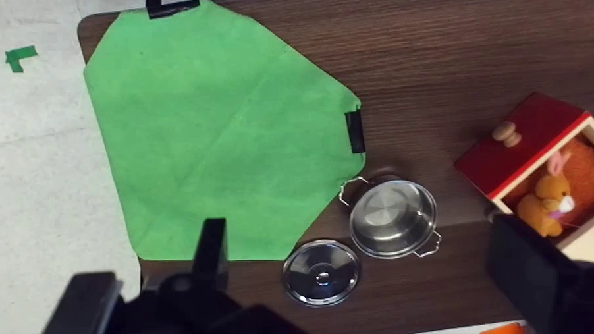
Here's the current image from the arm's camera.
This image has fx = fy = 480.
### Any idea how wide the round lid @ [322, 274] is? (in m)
Maybe 0.093 meters.

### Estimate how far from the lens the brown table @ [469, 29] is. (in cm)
46.9 centimeters.

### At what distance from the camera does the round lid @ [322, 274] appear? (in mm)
It's roughly 576 millimeters from the lens.

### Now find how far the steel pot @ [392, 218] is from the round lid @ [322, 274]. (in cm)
Best guess: 10.7 centimeters.

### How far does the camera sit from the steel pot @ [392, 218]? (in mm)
548 millimeters from the camera.

